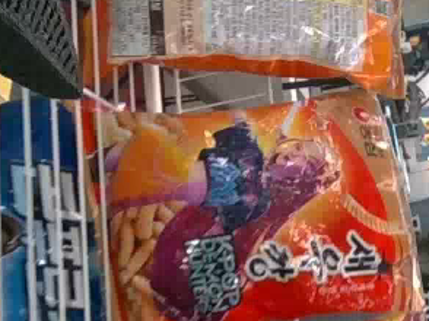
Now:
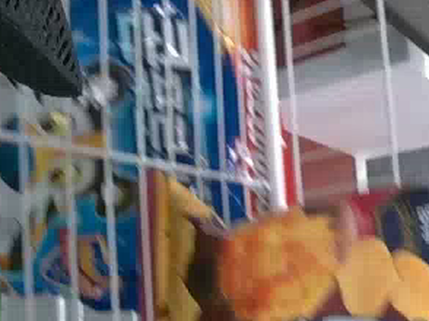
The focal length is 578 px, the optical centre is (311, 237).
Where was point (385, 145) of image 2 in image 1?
hidden
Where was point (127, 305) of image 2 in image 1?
out of view
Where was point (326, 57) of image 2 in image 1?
hidden
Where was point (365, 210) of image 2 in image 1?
out of view
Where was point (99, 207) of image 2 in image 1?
out of view
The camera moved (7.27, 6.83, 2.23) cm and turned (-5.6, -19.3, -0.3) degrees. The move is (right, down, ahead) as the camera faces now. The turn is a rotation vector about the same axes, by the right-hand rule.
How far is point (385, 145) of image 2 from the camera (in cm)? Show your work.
Match in image 1: hidden, so can't triangulate
Depth by eye ≈ 245.3 cm
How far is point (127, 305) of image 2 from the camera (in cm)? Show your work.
Match in image 1: out of view, so can't triangulate
Depth by eye ≈ 40.5 cm
